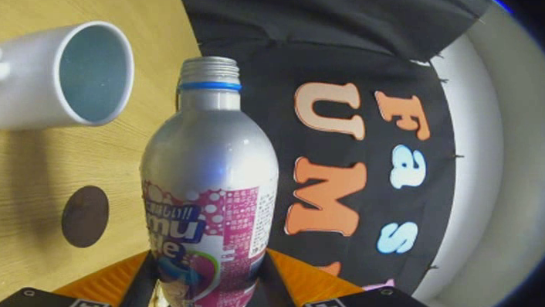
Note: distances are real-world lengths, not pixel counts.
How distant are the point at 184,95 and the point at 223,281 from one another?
10.7cm

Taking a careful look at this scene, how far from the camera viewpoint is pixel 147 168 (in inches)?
3.87

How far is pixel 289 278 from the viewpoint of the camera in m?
0.110

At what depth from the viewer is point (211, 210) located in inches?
3.85

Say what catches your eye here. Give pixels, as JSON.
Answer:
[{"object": "white cup", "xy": [44, 79]}, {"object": "dark coaster", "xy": [86, 215]}]

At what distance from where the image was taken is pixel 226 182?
0.319 feet

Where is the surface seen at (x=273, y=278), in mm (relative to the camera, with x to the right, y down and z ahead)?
(5, 74, 116)

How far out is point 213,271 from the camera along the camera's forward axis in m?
0.106

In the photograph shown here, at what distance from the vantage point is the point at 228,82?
4.23 inches

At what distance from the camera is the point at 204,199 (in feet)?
0.313

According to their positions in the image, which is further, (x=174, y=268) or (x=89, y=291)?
(x=174, y=268)

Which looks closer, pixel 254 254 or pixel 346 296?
pixel 346 296

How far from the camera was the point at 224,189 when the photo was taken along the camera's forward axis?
0.097 m

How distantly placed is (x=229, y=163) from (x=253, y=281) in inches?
3.50

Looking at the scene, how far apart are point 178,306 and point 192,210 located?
83 millimetres

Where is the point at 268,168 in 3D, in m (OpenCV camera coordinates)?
(-0.002, 0.008, 0.112)
